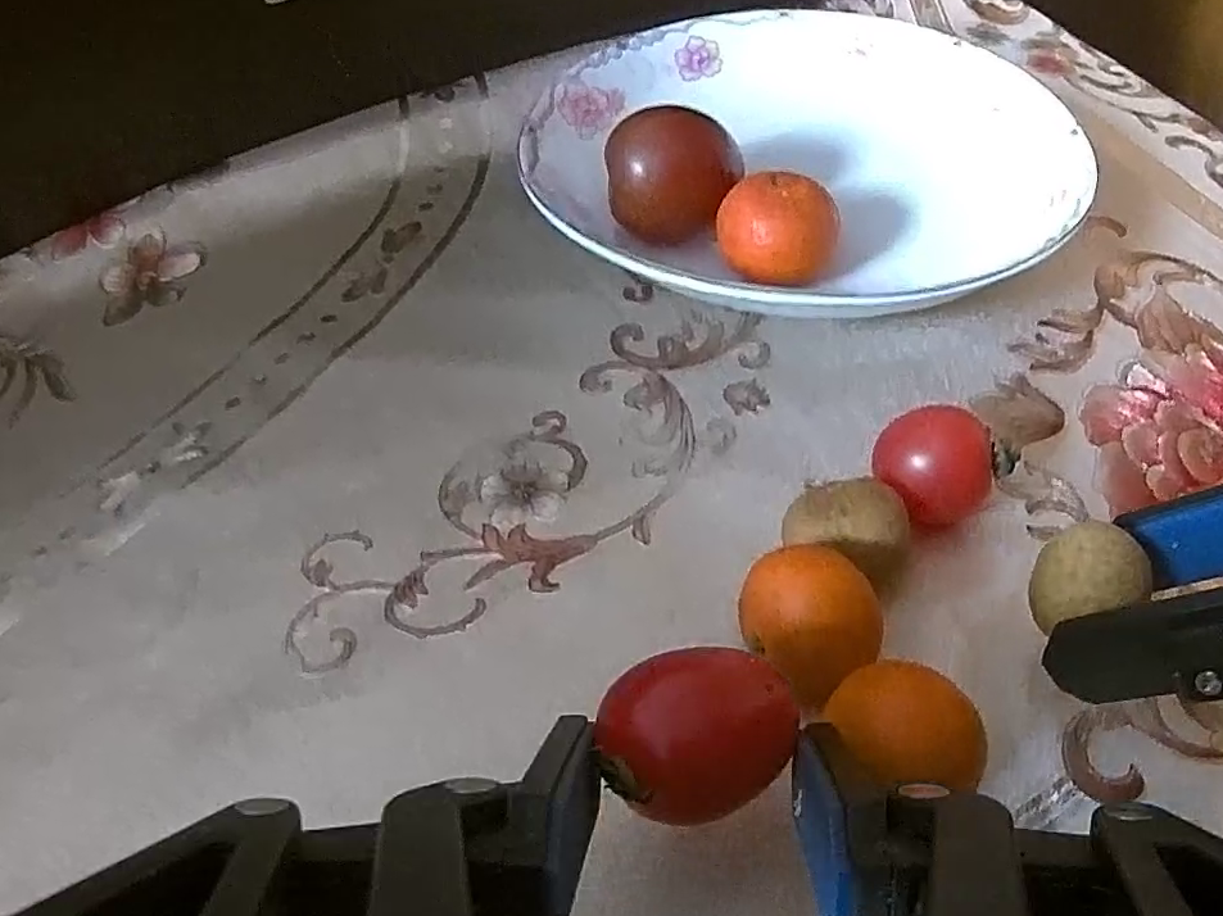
<question>In terms of distance to the camera, which is greater: the small red tomato @ column 934, row 454 or the dark red tomato @ column 700, row 726?</question>
<answer>The small red tomato</answer>
<question>Find the depth of the orange @ column 806, row 604.</question>
<answer>18.5 centimeters</answer>
<question>What's the minimum gripper opening that fits around the dark red tomato @ column 700, row 726?</question>
<answer>3.3 centimeters</answer>
<question>From the camera, how far is the white bowl?</question>
<answer>30.7 centimeters</answer>
